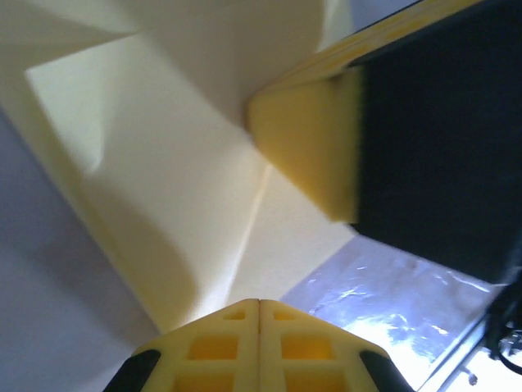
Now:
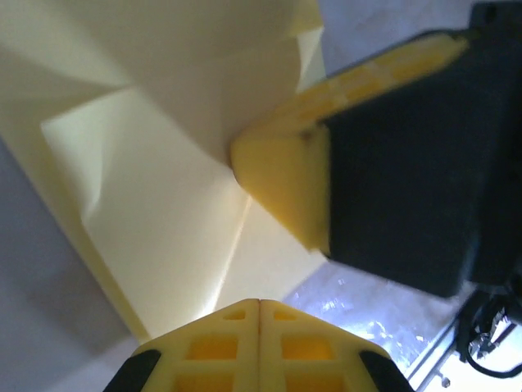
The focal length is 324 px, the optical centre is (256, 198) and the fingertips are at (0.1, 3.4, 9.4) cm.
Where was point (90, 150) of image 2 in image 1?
[86, 104]
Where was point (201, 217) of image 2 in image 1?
[215, 187]
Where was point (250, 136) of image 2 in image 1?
[269, 90]
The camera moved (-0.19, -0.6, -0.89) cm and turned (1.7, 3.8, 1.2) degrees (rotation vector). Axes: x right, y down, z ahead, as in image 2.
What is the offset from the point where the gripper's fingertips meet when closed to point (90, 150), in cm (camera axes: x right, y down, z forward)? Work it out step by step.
In image 1: (86, 104)
Lens distortion: small
With the camera's turn undone = (86, 104) rotated by (-1.7, -3.8, -1.2) degrees = (57, 115)
Shift in y = 115 - 150 = -35 px
Pixels from centre = 115 - 198 = -83 px
Depth = (focal length * move down - pixels from centre * move ahead) / shift = (324 * (-0.6) - (-83) * (-0.89)) / (-35) = (-194.4 - 73.87) / (-35) = -268.27 / (-35) = 7.7 cm
Right of the camera = (x - centre x) * depth / focal length = (90 - 256) * 7.7 / 324 = -3.9 cm
Down from the camera = (y - centre y) * depth / focal length = (150 - 198) * 7.7 / 324 = -1.1 cm
From the fingertips = (right, down, depth) - fingertips = (-3.9, -1.1, 7.7) - (0.1, 3.4, 9.4) = (-4.0, -4.5, -1.7) cm
Would closing now pinch that exact spot? no
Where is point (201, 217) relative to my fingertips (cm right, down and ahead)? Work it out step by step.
In image 1: (215, 187)
Lens distortion: small
With the camera's turn undone = (215, 187) rotated by (-1.7, -3.8, -1.2) degrees = (193, 198)
Shift in y = 198 - 217 = -19 px
Pixels from centre = 198 - 198 = 0 px
Depth = (focal length * move down - pixels from centre * move ahead) / shift = (324 * (-0.6) - 0 * (-0.89)) / (-19) = (-194.4 - 0) / (-19) = -194.4 / (-19) = 10.2 cm
Right of the camera = (x - centre x) * depth / focal length = (201 - 256) * 10.2 / 324 = -1.7 cm
Down from the camera = (y - centre y) * depth / focal length = (217 - 198) * 10.2 / 324 = 0.6 cm
From the fingertips = (right, down, depth) - fingertips = (-1.7, 0.6, 10.2) - (0.1, 3.4, 9.4) = (-1.8, -2.8, 0.8) cm
Would closing now pinch that exact spot? no
